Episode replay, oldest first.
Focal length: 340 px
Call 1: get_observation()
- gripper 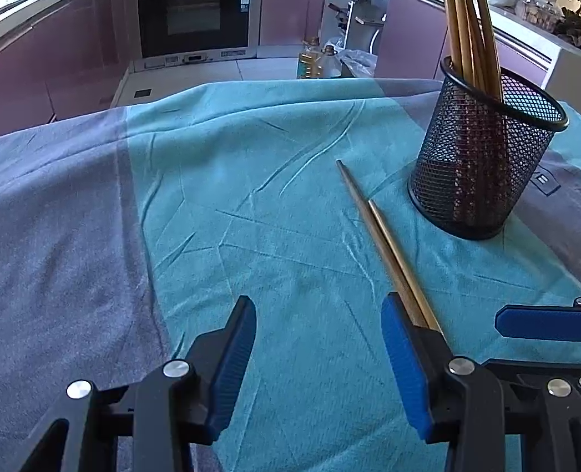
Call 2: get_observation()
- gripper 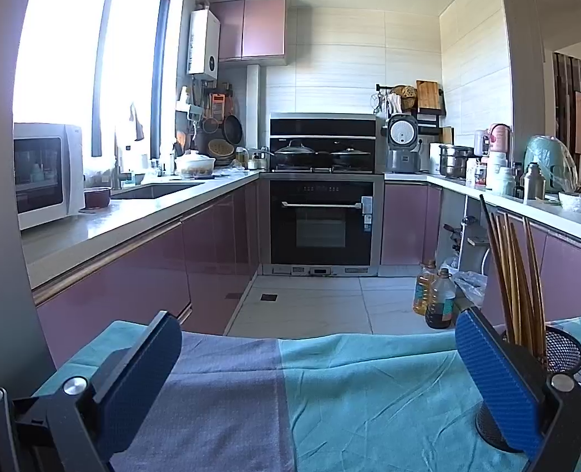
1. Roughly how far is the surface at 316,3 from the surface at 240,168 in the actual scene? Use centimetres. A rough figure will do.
155 cm
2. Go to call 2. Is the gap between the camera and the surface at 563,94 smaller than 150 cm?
no
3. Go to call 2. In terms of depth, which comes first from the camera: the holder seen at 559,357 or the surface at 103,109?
the holder seen at 559,357
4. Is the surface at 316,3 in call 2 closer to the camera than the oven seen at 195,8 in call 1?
no
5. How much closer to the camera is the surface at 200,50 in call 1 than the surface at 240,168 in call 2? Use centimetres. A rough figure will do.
56 cm
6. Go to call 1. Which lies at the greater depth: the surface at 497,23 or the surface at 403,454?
the surface at 497,23
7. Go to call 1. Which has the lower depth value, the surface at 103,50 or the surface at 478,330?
the surface at 478,330
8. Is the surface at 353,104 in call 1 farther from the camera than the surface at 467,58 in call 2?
no
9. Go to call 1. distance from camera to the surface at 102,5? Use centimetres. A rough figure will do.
122 cm
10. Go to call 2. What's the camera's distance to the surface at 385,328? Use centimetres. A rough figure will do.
179 cm
